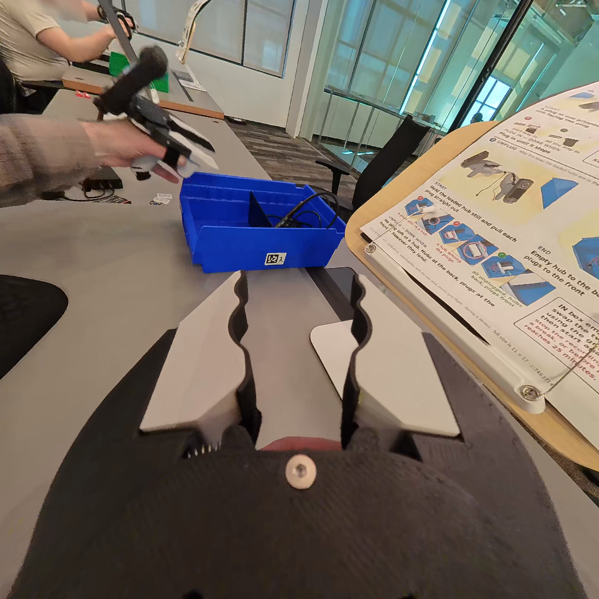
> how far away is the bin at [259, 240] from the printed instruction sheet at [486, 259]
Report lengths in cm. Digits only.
32.0
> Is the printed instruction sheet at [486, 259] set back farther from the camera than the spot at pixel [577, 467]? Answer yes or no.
no
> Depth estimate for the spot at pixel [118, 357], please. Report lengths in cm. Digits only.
30.8
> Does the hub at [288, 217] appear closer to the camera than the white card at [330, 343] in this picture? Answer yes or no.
no
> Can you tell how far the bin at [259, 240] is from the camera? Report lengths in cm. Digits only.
43.3
